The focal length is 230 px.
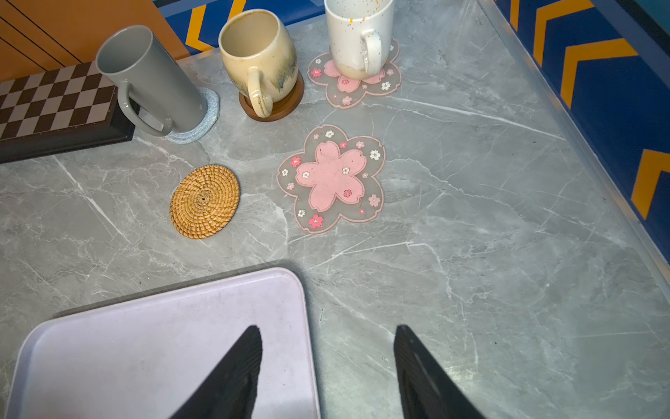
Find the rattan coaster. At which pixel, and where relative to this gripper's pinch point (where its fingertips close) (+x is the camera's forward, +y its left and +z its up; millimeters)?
(204, 201), offset (247, 180, 55)

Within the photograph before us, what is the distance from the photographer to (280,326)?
0.896 feet

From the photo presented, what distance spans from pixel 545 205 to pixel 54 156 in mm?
775

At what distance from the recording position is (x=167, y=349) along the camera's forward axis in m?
0.285

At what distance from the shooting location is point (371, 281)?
276 mm

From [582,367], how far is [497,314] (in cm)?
7.7

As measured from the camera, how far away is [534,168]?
0.289m

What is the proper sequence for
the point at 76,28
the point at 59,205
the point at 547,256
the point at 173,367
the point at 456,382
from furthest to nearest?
the point at 76,28, the point at 59,205, the point at 173,367, the point at 547,256, the point at 456,382

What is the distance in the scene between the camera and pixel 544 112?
0.310 metres

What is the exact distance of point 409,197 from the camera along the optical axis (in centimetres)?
30.1

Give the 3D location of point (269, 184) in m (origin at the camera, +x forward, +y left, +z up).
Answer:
(0.340, 0.085, 0.027)

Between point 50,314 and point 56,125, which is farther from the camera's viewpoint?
point 56,125

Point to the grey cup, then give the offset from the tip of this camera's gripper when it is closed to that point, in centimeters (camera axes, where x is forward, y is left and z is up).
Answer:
(152, 75), offset (20.9, 22.8, 20.6)

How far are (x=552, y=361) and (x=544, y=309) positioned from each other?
44 millimetres

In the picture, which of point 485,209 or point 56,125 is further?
point 56,125

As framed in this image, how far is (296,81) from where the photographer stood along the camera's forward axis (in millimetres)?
380

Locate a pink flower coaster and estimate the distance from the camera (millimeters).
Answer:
(387, 85), 361 millimeters

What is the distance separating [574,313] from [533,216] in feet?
0.319

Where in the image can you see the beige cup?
(259, 54)

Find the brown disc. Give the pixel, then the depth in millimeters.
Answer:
(289, 107), 367 millimeters

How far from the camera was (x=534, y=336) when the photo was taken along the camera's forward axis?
0.236 metres

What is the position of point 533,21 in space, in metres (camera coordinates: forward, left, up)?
(0.381, -0.335, 0.277)

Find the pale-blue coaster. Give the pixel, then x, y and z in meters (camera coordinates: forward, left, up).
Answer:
(212, 112), at (0.395, 0.194, 0.144)
